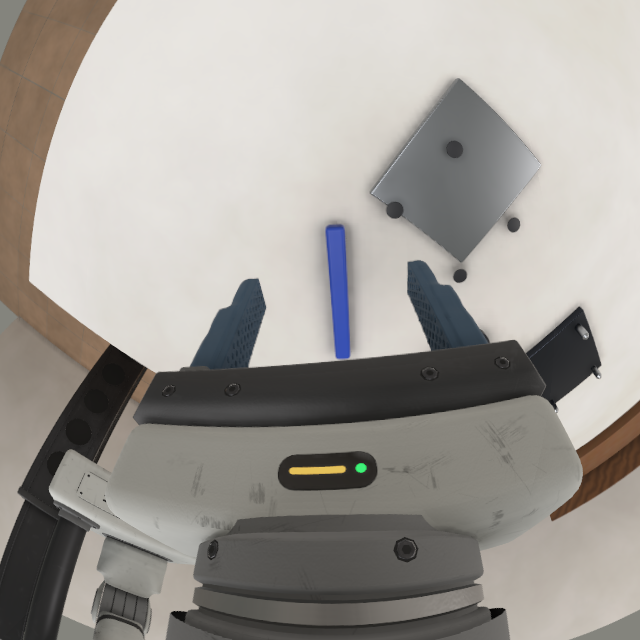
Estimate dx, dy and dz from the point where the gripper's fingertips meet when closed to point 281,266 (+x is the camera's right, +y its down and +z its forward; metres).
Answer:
(-0.047, -0.035, 0.135)

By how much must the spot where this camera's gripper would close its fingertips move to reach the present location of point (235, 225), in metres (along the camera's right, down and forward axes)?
(-0.090, -0.072, 0.110)

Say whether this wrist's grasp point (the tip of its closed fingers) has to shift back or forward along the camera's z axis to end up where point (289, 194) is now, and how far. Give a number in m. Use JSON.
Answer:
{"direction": "forward", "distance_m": 0.092}

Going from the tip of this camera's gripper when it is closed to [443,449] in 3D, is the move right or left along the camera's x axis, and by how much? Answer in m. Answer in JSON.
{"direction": "right", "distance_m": 0.016}

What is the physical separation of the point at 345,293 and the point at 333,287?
0.014 meters

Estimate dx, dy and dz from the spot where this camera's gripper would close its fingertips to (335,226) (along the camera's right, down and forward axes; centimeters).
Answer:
(0.6, -6.5, 9.9)

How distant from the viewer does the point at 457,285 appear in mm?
302

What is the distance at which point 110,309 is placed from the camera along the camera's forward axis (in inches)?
13.17

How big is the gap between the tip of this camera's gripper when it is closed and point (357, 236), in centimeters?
13.2

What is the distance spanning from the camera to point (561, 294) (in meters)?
0.299

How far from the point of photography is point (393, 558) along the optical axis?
0.032m

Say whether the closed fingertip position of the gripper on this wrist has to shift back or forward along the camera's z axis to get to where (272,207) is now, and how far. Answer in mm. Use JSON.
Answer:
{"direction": "forward", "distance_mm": 100}

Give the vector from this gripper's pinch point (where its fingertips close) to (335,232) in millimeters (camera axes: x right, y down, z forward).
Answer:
(6, -59, 98)

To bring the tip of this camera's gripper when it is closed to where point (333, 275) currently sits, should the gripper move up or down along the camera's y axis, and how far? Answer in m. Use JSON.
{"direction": "up", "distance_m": 0.024}

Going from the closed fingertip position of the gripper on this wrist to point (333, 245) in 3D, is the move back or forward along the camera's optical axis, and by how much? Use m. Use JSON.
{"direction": "forward", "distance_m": 0.106}

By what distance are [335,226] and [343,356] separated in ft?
0.504

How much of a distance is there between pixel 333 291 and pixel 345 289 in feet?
0.040

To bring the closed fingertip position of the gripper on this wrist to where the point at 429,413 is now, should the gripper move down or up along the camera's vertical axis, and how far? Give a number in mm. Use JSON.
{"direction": "down", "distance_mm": 41}

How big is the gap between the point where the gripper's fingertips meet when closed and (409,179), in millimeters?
145

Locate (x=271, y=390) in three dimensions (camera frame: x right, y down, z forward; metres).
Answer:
(-0.012, 0.018, 0.073)
